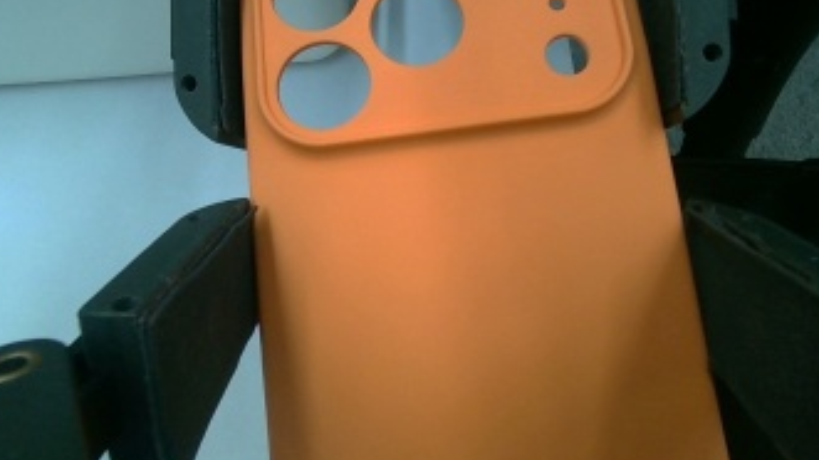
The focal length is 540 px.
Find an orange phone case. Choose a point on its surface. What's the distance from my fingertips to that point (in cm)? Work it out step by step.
Where the fingertips would meet: at (454, 233), depth ≈ 11.4 cm
Orange phone case: at (486, 354), depth ≈ 8.2 cm
Forward = object depth - fingertip depth = 8.2 - 11.4 = -3.2 cm
Right of the fingertips ≈ 0.2 cm
Down from the fingertips ≈ 1.6 cm
Total distance = √(forward² + right² + down²) = √((-3.2)² + 0.2² + 1.6²) = 3.6 cm
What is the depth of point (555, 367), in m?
0.08
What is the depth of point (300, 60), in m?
0.27
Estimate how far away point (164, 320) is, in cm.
5.9
